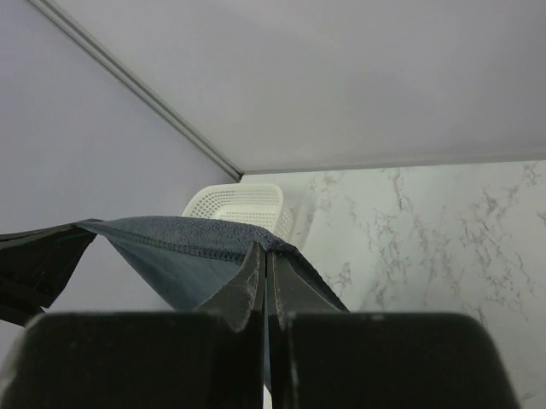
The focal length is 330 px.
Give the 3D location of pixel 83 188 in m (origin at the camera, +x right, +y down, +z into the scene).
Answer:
(-0.428, -0.038, 0.752)

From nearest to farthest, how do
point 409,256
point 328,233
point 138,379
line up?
1. point 138,379
2. point 409,256
3. point 328,233

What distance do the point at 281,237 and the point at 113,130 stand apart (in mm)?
474

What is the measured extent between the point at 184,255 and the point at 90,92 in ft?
2.371

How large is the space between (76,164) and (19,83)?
0.186 m

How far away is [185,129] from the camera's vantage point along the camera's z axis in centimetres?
91.0

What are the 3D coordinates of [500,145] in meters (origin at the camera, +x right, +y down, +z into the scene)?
(0.387, -0.102, 0.558)

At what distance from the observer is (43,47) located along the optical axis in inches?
26.82

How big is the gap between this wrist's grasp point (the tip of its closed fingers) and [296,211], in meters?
0.649

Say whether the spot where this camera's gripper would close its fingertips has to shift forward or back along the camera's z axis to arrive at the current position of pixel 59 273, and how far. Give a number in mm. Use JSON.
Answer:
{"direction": "forward", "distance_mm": 165}

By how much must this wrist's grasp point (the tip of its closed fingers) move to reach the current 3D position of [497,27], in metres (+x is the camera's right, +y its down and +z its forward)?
(0.279, -0.239, 0.256)

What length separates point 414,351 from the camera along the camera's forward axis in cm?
3.2

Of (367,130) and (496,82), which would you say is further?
(367,130)

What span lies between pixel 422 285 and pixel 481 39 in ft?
1.187

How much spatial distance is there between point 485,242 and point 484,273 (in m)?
0.051

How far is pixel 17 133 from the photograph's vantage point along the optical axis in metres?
0.659

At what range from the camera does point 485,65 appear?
0.450 m

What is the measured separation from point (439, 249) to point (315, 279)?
49.3 centimetres

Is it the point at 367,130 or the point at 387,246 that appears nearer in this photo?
the point at 387,246

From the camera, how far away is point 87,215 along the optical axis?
761mm

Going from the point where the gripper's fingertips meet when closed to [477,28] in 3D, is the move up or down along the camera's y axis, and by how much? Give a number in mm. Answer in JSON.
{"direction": "up", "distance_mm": 243}

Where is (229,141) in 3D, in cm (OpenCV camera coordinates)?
(-11.2, -17.4, 90.0)

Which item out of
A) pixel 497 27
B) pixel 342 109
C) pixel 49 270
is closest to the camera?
pixel 49 270

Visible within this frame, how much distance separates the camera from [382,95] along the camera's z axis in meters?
0.564

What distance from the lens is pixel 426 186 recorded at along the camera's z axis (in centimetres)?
62.6

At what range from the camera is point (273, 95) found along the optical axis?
2.210 ft

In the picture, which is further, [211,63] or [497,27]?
[211,63]
